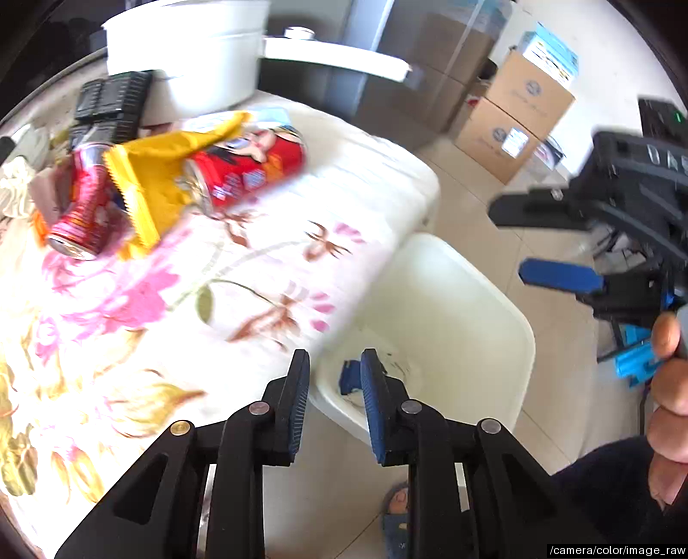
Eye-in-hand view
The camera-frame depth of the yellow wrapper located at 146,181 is 130 millimeters.
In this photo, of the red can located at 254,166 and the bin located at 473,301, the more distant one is the bin.
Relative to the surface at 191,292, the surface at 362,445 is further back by 264 millimeters.
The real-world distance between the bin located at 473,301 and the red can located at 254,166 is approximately 297 millimeters.
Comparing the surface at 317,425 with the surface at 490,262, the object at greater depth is the surface at 490,262.
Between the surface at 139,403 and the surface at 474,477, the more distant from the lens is the surface at 139,403.
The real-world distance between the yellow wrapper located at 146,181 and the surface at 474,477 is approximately 222 millimeters.
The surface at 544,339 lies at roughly 653 millimeters from the camera.
